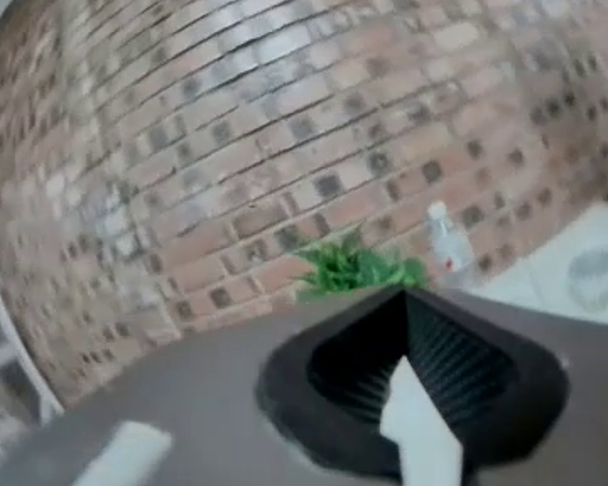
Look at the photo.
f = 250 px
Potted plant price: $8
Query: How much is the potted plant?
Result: The potted plant costs $8.
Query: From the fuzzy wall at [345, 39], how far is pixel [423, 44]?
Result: 0.171 metres
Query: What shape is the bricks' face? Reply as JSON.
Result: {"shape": "rectangular"}
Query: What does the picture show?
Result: It shows a gripper's view of a black ridged object on a grey surface, with greenery, a clear bottle and a patterned wall behind.
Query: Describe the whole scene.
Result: A tilted, slightly blurry view shows a reddish brick wall with scattered dark bricks behind a grey surface. Green leaves and a clear bottle with a white cap are near the base of the wall. In the foreground is a black, open, angular object with a ridged interior, along with pale finger-like parts.
